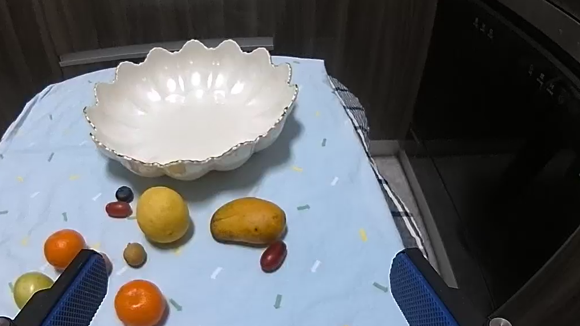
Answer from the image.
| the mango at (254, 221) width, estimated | 4.6 cm |
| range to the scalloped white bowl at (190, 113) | 51.9 cm |
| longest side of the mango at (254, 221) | 7.5 cm |
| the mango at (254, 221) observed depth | 33.4 cm |
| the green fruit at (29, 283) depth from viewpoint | 26.6 cm |
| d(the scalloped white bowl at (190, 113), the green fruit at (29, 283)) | 33.2 cm |
